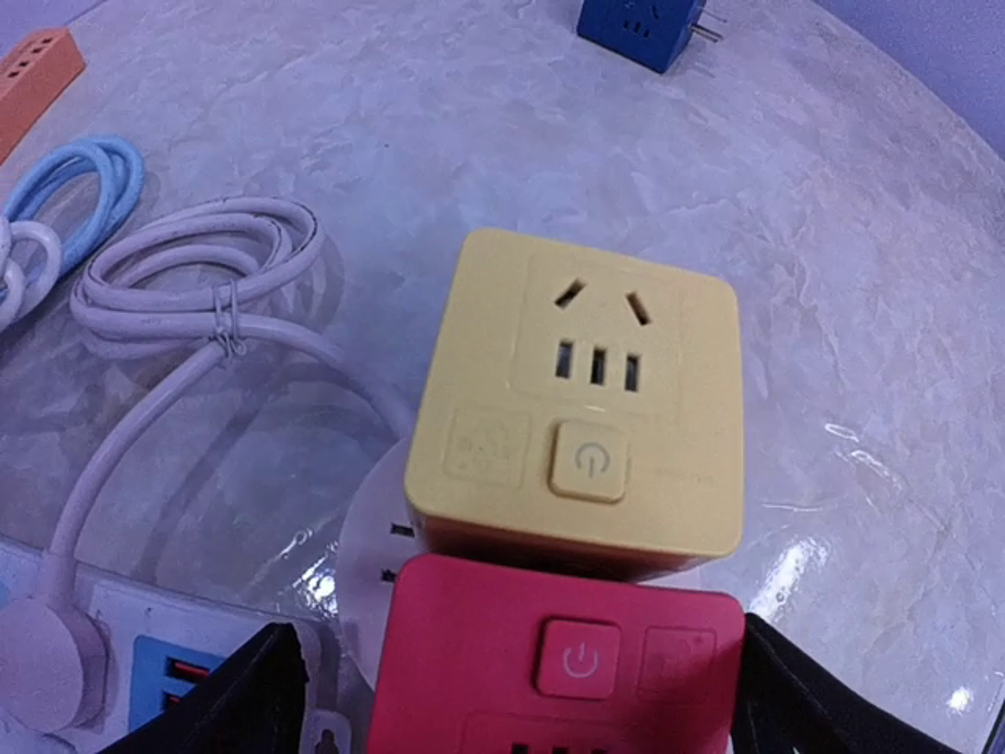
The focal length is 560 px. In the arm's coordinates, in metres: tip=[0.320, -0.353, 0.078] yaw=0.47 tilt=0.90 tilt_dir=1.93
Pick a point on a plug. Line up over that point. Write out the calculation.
Plug: pixel (577, 443)
Going straight down, the gripper lands at: (510, 653)
Error right in the picture ≈ 0.010 m
Error up in the picture ≈ 0.034 m
Picture right, in the arm's axes = (cos(yaw), sin(yaw)) = (cos(0.47), sin(0.47)) = (0.892, 0.453)
Picture up, in the arm's axes = (-sin(yaw), cos(yaw)) = (-0.453, 0.892)
Move = error right × picture right + error up × picture up = 0.010 × (0.892, 0.453) + 0.034 × (-0.453, 0.892) = (-0.006, 0.035) m
New position = tip + move = (0.320, -0.353) + (-0.006, 0.035) = (0.314, -0.318) m
Distance to move = √((-0.006)² + 0.035²) = 0.036 m
Already lined up (within 0.02 m)? 0.036 ≥ 0.02, so no
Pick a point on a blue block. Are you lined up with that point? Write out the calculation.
Blue block: pixel (647, 32)
Going straight down, the gripper lands at: (510, 653)
Error right in the picture ≈ 0.090 m
Error up in the picture ≈ 0.291 m
Picture right, in the arm's axes = (cos(yaw), sin(yaw)) = (cos(0.47), sin(0.47)) = (0.892, 0.453)
Picture up, in the arm's axes = (-sin(yaw), cos(yaw)) = (-0.453, 0.892)
Move = error right × picture right + error up × picture up = 0.090 × (0.892, 0.453) + 0.291 × (-0.453, 0.892) = (-0.052, 0.300) m
New position = tip + move = (0.320, -0.353) + (-0.052, 0.300) = (0.268, -0.053) m
Distance to move = √((-0.052)² + 0.300²) = 0.304 m
Lined up (within 0.02 m)? 0.304 ≥ 0.02, so no
